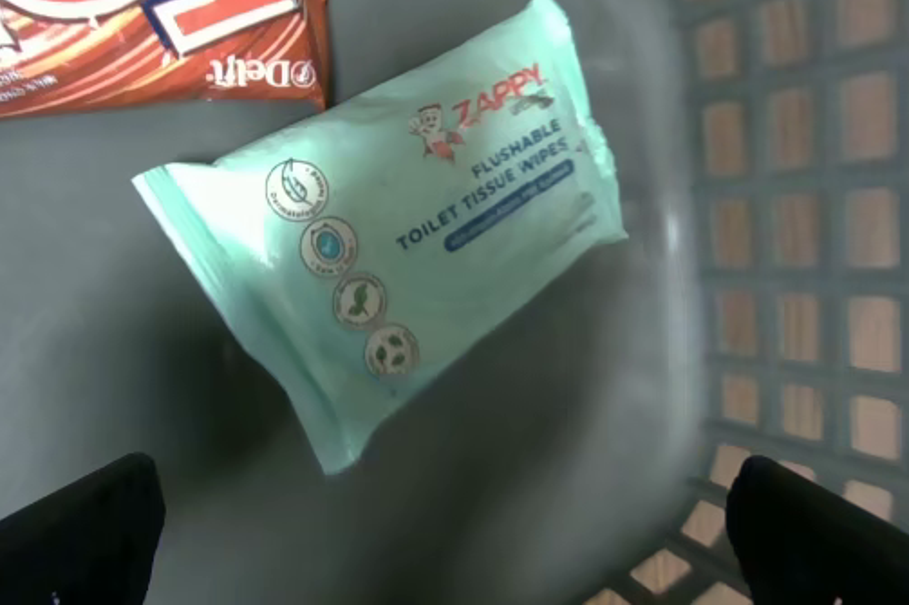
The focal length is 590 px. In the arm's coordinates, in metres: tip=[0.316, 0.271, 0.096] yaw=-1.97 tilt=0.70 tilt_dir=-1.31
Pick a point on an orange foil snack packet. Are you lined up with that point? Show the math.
Orange foil snack packet: at (6, 35)
Going straight down, the gripper lands at: (305, 408)
Offset right in the picture ≈ -0.058 m
Offset up in the picture ≈ 0.078 m
Picture right, in the arm's axes = (cos(yaw), sin(yaw)) = (cos(-1.97), sin(-1.97)) = (-0.389, -0.921)
Picture up, in the arm's axes = (-sin(yaw), cos(yaw)) = (0.921, -0.389)
Move = offset right × picture right + offset up × picture up = -0.058 × (-0.389, -0.921) + 0.078 × (0.921, -0.389) = (0.094, 0.023) m
New position = tip + move = (0.316, 0.271) + (0.094, 0.023) = (0.410, 0.294) m
Length of the move = √(0.094² + 0.023²) = 0.097 m
Lined up (within 0.02 m)? 0.097 ≥ 0.02, so no
